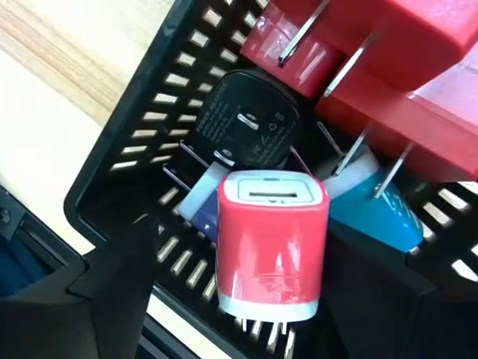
<question>Of the big red plug @ [391, 69] and the black adapter @ [248, 126], which is nearer to your fingertips?
a: the black adapter
b: the big red plug</question>
<answer>a</answer>
<question>i need the depth for the red-and-white plug cube @ [273, 242]
a: 4.1 centimetres
b: 2.1 centimetres
c: 8.0 centimetres</question>
<answer>c</answer>
<question>How far should you strafe to line up with the red-and-white plug cube @ [273, 242]?</question>
<answer>Right 0.5 centimetres</answer>
